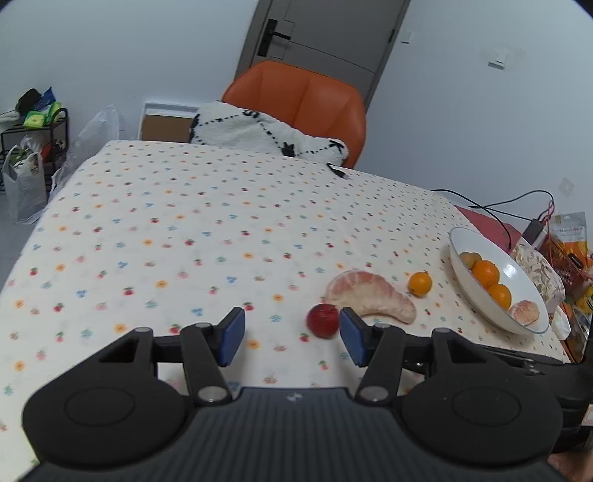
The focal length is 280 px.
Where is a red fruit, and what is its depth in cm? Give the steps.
Location: (322, 318)
Opposite edges: (322, 303), (322, 337)
Span in pixels = 337 - 303 = 34 px
True span ~ 2.5 cm
Distance from the camera = focal length * true span / span in pixels = 280 * 2.5 / 34 = 20.6 cm
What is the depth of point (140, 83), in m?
1.179
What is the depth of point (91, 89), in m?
1.070
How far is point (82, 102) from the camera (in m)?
1.093
